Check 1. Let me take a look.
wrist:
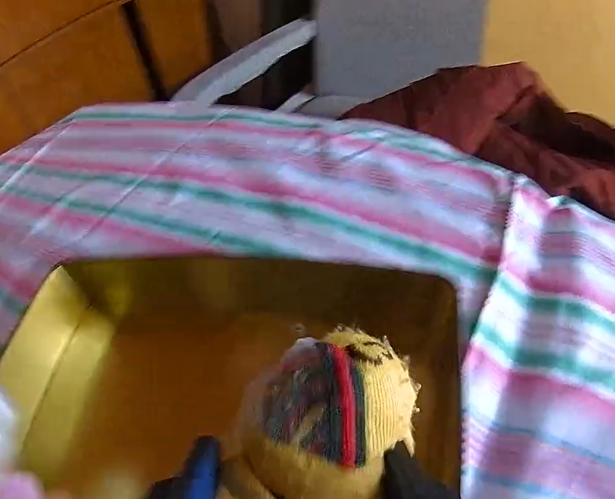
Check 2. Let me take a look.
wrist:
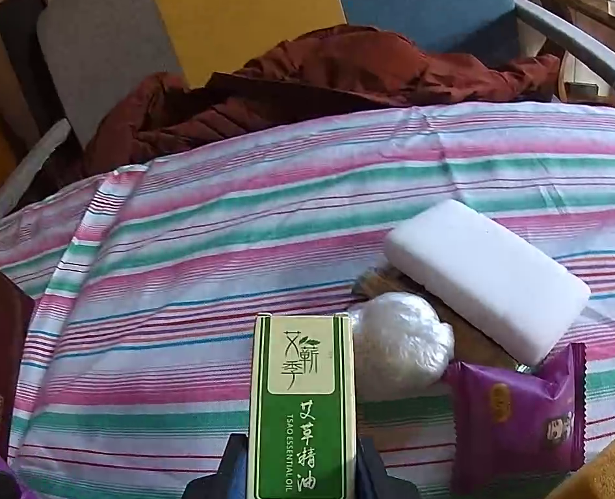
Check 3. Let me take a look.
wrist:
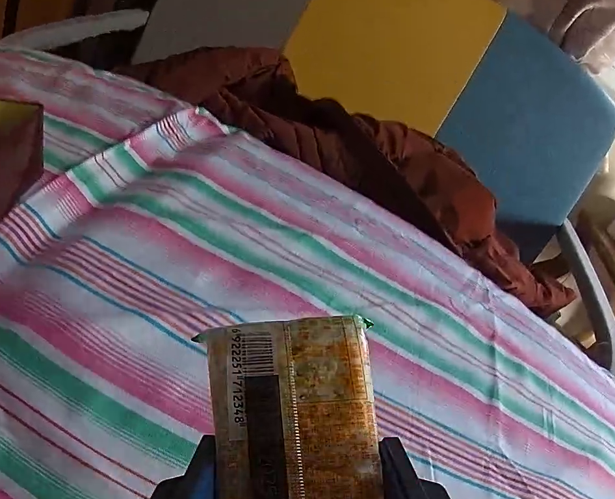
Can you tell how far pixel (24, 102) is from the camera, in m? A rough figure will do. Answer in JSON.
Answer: {"value_m": 0.21}
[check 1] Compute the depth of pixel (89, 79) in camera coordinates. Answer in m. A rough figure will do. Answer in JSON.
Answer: {"value_m": 0.86}
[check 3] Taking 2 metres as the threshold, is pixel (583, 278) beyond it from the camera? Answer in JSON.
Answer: {"value": false}
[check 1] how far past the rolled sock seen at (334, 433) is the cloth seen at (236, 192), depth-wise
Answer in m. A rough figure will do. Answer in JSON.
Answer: {"value_m": 0.26}
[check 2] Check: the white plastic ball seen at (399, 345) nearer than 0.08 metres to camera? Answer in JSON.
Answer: {"value": false}
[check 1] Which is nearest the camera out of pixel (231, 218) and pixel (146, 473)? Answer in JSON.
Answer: {"value": "pixel (146, 473)"}
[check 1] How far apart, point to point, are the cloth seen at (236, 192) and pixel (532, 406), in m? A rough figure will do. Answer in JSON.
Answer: {"value_m": 0.29}
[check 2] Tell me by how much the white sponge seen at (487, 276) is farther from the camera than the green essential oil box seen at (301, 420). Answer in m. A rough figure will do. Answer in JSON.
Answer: {"value_m": 0.07}
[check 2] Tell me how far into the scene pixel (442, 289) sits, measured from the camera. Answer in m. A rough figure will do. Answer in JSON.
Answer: {"value_m": 0.18}
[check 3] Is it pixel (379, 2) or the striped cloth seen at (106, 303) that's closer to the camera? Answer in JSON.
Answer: {"value": "striped cloth seen at (106, 303)"}
